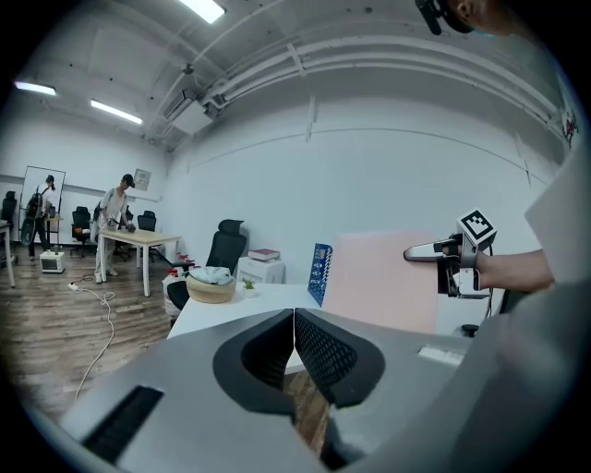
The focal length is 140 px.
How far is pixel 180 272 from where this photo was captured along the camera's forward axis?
4.506ft

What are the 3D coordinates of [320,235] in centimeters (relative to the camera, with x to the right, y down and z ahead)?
(22.3, -1.4, 118.2)

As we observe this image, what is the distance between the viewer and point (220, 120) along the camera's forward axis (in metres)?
2.161

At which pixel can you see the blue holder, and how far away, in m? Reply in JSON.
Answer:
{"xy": [319, 271], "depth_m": 0.869}

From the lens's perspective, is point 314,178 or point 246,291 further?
point 314,178

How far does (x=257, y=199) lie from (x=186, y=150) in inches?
128.09

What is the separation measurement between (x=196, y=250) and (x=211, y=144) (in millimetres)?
2029

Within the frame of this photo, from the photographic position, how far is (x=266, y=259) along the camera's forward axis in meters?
1.115

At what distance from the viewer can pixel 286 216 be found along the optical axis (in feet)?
4.387

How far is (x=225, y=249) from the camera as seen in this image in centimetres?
139.4

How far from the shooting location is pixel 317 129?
123.3cm

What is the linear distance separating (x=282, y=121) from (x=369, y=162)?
1.221m

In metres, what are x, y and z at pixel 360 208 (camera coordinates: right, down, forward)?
(0.528, -0.229, 1.049)

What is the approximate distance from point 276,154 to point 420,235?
1.591m

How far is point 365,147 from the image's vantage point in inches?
40.74

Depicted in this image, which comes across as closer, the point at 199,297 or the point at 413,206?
the point at 199,297

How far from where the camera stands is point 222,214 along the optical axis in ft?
5.864

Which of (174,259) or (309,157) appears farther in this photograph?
(174,259)

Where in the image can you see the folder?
(383, 280)
